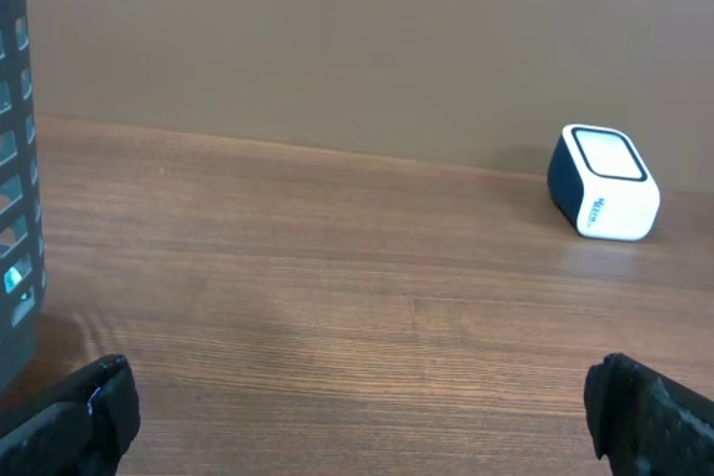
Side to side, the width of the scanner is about 12 centimeters.
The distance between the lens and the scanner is 50 centimeters.
